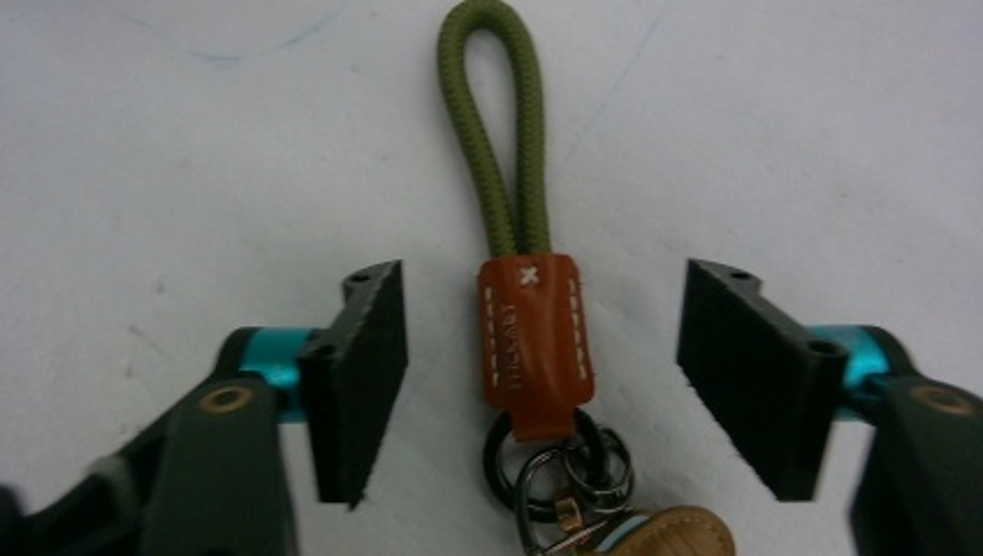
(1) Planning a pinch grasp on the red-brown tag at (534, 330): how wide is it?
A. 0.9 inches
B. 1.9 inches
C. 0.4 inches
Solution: A
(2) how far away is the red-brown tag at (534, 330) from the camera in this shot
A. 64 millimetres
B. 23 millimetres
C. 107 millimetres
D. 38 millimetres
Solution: C
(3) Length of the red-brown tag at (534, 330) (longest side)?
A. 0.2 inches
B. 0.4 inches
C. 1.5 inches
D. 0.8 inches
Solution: C
